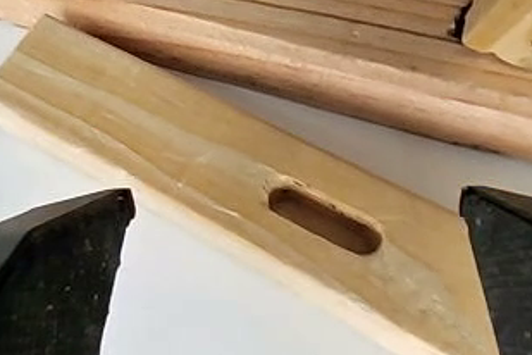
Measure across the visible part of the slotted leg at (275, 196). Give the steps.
Physical size ≈ 3.6 cm
Edges: (241, 257), (306, 143)
Size in pixels = √((306 - 241)² + (257 - 143)²) = 131 px
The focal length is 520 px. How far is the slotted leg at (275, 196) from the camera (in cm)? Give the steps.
Distance from the camera = focal length · physical size / size in pixels = 520 · 3.6 / 131 = 14.3 cm
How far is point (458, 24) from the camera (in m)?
0.163
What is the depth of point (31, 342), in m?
0.065
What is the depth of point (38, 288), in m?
0.067
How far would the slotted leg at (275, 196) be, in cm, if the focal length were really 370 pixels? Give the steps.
Distance from the camera = focal length · physical size / size in pixels = 370 · 3.6 / 131 = 10.2 cm
